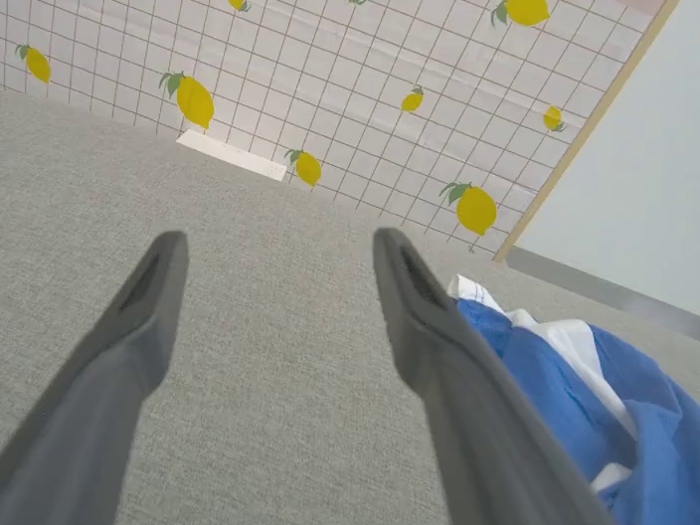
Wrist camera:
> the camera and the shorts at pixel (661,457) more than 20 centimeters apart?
Yes.
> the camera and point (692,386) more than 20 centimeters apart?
Yes.
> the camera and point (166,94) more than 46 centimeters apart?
Yes.
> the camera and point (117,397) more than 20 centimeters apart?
No.
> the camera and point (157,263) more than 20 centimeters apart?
No.
